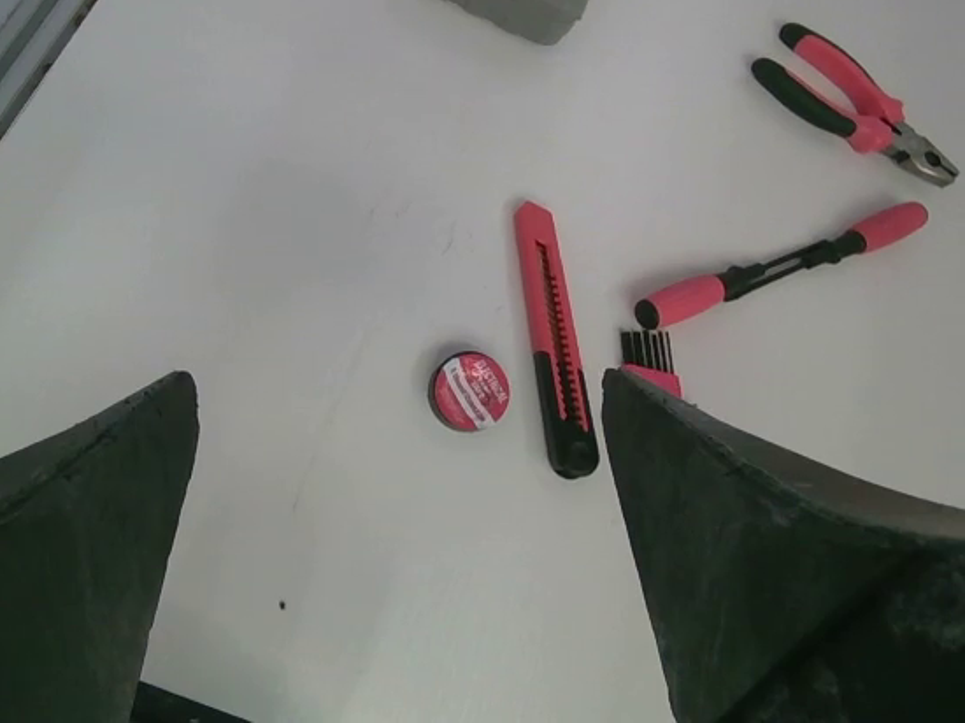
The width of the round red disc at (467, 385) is 4.2 centimetres.
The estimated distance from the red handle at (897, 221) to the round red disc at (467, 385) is 31.5 centimetres.
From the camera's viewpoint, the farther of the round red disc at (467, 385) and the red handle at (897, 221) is the red handle.
